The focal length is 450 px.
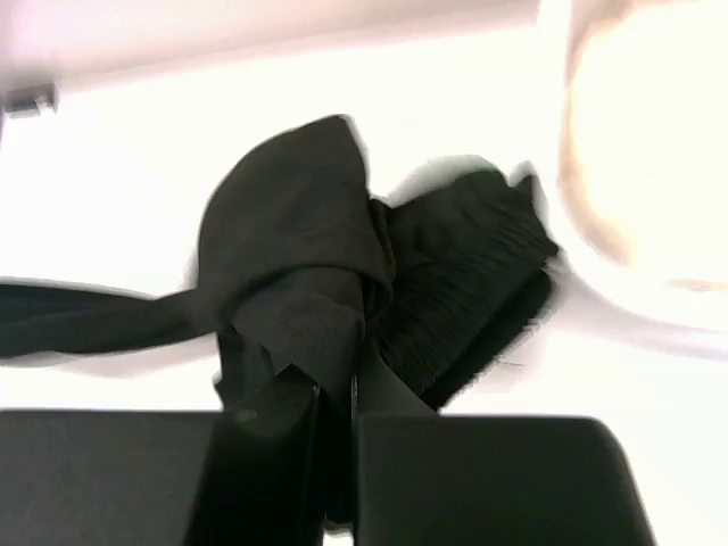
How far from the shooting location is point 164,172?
1.915 feet

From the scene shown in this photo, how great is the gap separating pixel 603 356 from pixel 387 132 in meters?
0.308

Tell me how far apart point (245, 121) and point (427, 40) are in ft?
0.766

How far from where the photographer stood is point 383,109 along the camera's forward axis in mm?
483

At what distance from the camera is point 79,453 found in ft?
0.104

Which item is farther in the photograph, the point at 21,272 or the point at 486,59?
the point at 21,272

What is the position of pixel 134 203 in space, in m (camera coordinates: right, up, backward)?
(-0.310, 0.104, -0.597)

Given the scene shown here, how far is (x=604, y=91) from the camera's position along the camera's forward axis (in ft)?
1.136

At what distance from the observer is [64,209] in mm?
644

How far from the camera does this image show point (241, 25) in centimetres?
46.7

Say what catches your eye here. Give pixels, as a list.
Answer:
- ribbed waistband [466,273]

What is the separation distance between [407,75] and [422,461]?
0.503 meters

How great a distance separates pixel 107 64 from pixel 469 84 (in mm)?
460

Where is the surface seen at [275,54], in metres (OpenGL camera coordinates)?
(-0.104, 0.266, -0.521)

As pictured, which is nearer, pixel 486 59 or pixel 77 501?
pixel 77 501

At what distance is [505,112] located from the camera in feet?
1.439

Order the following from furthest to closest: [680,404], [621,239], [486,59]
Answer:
[486,59] → [680,404] → [621,239]

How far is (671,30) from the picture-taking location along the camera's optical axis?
0.335 metres
